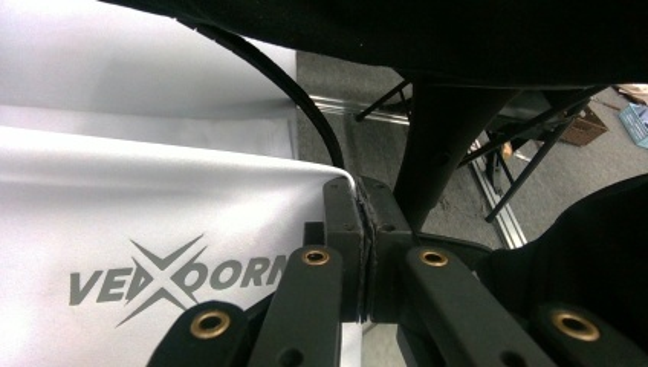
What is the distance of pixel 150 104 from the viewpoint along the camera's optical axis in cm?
21.5

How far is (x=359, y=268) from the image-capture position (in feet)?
0.270

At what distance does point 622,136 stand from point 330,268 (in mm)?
2324

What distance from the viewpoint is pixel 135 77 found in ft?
0.744

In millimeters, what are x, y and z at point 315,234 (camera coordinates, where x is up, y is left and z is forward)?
(-14, 2, 93)

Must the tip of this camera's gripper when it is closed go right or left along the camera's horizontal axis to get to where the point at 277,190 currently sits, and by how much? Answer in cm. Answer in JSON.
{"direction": "left", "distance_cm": 3.1}

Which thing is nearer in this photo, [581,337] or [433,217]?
[581,337]

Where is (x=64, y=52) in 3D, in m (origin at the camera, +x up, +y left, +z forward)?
(0.089, 0.176, 0.223)

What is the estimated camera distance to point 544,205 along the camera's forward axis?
1.273 metres

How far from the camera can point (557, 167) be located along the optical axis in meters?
1.443

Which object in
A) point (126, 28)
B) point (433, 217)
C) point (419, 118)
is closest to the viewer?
point (126, 28)

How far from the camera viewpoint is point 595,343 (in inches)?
1.99

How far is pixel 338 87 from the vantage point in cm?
144.0

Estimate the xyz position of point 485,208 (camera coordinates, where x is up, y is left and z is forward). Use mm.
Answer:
(-89, -575, 1181)

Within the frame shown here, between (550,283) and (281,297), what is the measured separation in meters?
0.256

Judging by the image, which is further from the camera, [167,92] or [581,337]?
[167,92]

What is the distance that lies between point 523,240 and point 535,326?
49.45 inches

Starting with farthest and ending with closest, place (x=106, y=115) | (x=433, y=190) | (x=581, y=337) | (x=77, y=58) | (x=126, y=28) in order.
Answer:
(x=433, y=190)
(x=126, y=28)
(x=77, y=58)
(x=106, y=115)
(x=581, y=337)

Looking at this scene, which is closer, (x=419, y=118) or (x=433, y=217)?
(x=419, y=118)

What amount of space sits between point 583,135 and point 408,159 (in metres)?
1.617

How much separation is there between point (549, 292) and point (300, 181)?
0.687 feet

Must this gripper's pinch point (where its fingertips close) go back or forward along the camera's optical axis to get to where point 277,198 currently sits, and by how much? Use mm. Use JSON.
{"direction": "forward", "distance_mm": 38}

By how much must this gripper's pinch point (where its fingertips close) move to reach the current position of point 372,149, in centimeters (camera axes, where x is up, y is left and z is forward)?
(13.8, -17.1, 113.9)

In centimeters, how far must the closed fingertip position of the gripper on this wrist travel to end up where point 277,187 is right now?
4.8

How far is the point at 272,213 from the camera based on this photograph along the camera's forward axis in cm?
15.2

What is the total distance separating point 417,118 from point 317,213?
0.769 ft

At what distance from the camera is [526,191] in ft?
4.237
